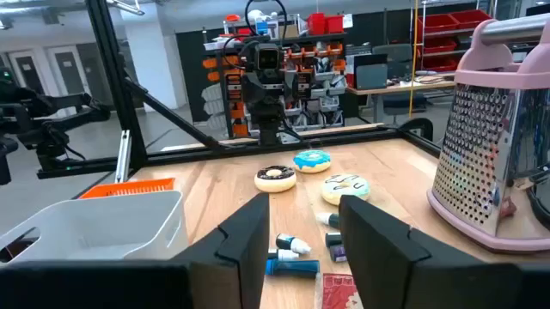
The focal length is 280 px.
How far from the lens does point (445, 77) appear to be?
234.0 centimetres

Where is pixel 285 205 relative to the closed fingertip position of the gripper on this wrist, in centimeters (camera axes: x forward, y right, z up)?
(37.3, 0.6, -6.9)

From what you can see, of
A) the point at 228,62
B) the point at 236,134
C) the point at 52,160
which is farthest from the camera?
the point at 236,134

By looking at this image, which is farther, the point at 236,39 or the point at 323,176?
the point at 236,39

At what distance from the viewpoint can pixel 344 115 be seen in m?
2.43

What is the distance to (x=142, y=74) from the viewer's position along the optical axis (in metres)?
4.57

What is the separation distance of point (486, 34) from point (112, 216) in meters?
0.55

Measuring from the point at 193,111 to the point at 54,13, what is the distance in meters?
2.46

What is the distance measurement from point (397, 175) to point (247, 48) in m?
0.42

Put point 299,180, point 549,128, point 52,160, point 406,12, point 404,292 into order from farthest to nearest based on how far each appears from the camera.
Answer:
point 406,12 > point 52,160 > point 299,180 > point 549,128 > point 404,292

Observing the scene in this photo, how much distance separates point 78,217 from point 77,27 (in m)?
5.04

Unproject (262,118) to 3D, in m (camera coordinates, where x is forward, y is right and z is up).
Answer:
(0.738, -0.036, 0.099)

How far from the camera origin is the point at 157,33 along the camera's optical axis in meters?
4.42

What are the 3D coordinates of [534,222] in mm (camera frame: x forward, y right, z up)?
(300, 283, -74)

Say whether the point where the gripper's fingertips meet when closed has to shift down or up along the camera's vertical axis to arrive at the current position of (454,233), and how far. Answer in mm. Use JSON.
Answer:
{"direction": "down", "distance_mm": 84}

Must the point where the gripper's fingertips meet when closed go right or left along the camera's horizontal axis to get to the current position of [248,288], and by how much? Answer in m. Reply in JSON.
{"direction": "left", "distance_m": 0.017}

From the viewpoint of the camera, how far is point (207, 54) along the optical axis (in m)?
2.61

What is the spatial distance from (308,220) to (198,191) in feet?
0.82

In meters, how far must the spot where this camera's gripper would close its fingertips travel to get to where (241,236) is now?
0.04

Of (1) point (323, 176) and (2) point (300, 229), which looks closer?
(2) point (300, 229)

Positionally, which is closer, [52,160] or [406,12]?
[52,160]

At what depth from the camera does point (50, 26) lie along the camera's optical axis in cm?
408.7

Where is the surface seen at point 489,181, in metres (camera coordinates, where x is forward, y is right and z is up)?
(0.309, 0.240, -0.030)

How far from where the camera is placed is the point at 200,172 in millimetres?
675

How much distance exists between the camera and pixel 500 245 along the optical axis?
305mm

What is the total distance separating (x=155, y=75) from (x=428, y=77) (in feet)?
13.21

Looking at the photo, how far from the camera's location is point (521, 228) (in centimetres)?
30.3
